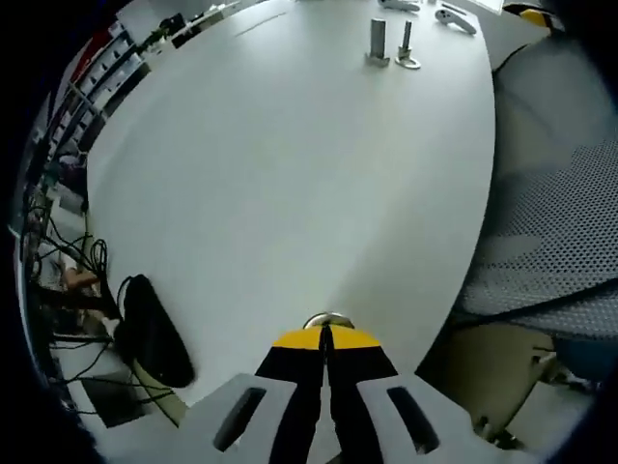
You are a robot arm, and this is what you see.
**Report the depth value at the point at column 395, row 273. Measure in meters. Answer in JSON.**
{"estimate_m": 0.136}

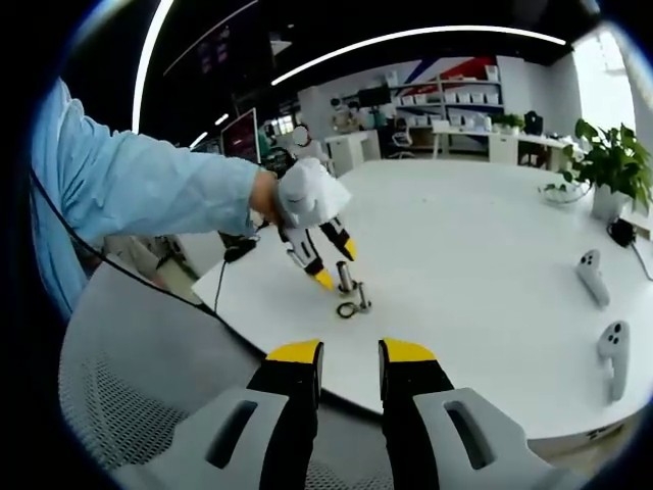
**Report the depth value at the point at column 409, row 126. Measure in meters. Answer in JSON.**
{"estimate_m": 4.687}

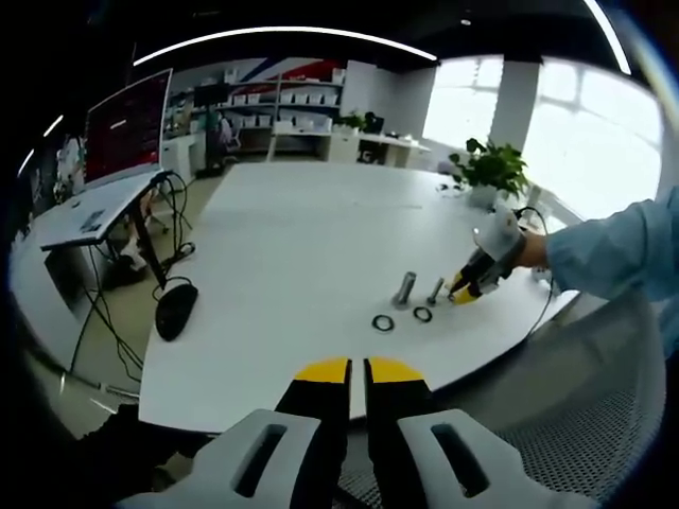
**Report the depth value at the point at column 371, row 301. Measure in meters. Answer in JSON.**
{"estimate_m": 0.385}

